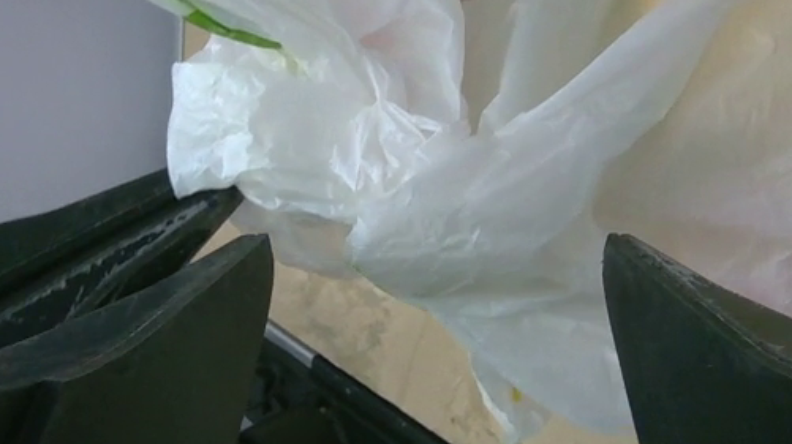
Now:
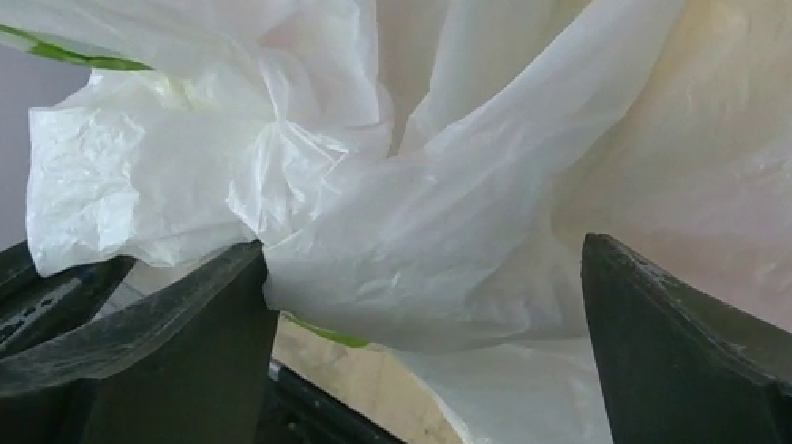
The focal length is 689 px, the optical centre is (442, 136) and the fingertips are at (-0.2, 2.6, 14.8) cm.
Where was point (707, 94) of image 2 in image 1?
[736, 103]
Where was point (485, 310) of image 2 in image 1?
[548, 268]
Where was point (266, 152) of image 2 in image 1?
[365, 126]
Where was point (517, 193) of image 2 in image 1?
[577, 173]
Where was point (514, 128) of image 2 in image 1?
[573, 119]
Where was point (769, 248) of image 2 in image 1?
[783, 240]
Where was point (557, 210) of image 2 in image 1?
[600, 197]
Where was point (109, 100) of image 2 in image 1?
[246, 62]
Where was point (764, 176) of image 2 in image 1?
[782, 177]
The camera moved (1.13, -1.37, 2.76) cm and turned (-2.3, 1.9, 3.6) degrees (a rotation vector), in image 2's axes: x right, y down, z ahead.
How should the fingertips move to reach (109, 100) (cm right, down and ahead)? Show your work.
Same point in image 1: (246, 62)
Lens distortion: small
Without the rotation = (246, 62) rotated by (2.3, -1.9, -3.6) degrees = (215, 46)
Shift in x = 215 - 109 = 106 px
Pixels from centre = 215 - 442 = -227 px
Depth = (focal length · move right - pixels from centre · move ahead) / shift = (689 · 1.13 - (-227) · 2.76) / 106 = (778.57 - (-626.52)) / 106 = 1405.09 / 106 = 13.3 cm
Right of the camera = (x - centre x) · depth / focal length = (109 - 442) · 13.3 / 689 = -6.4 cm
Down from the camera = (y - centre y) · depth / focal length = (100 - 136) · 13.3 / 689 = -0.7 cm
From the fingertips = (right, down, depth) - fingertips = (-6.4, -0.7, 13.3) - (-0.2, 2.6, 14.8) = (-6.2, -3.3, -1.5) cm
Between the fingers? no
